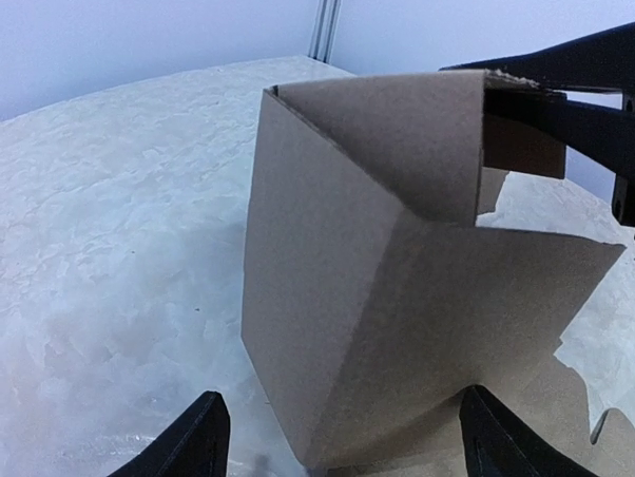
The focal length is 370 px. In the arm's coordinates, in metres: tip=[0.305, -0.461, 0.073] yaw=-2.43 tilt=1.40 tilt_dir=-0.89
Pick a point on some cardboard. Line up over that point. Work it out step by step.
Cardboard: at (385, 305)
Where the gripper would land: (343, 408)
Gap right in the picture ≈ -0.001 m
Gap up in the picture ≈ -0.001 m
Picture right, in the arm's axes = (cos(yaw), sin(yaw)) = (cos(-2.43), sin(-2.43)) = (-0.757, -0.653)
Picture up, in the arm's axes = (-sin(yaw), cos(yaw)) = (0.653, -0.757)
Move = gap right · picture right + gap up · picture up = -0.001 · (-0.757, -0.653) + (-0.001) · (0.653, -0.757) = (0.000, 0.001) m
New position = tip + move = (0.305, -0.461) + (0.000, 0.001) = (0.305, -0.460) m
Length of the move = √(0.000² + 0.001²) = 0.001 m
Lined up to begin with (within 0.02 m)? 0.001 < 0.02, so yes
